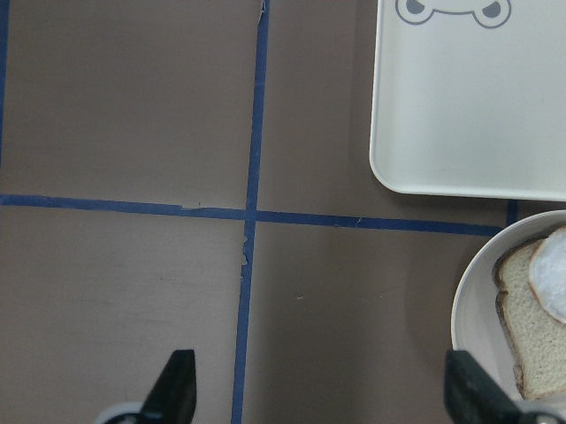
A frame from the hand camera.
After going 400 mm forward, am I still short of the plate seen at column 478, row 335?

Nope

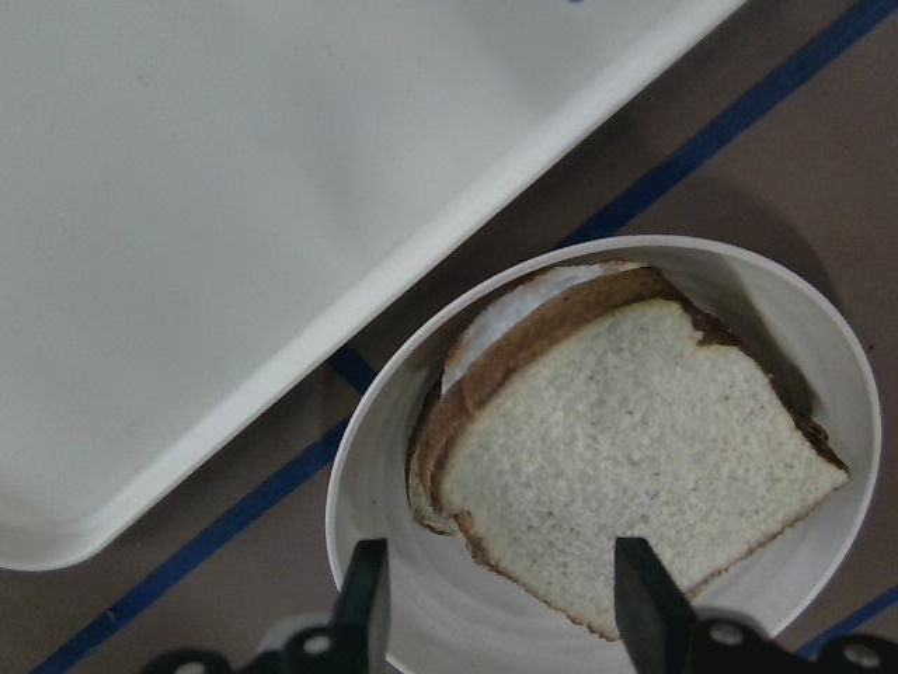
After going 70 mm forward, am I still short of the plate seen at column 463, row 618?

Yep

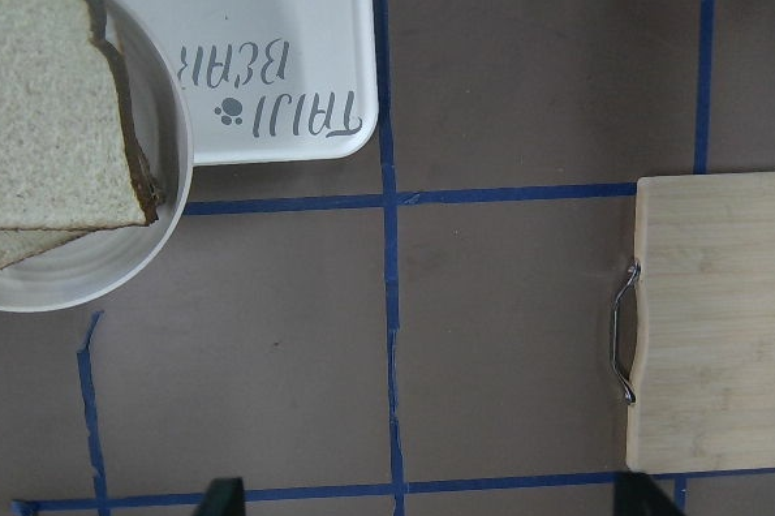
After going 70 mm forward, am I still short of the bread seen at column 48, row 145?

Yep

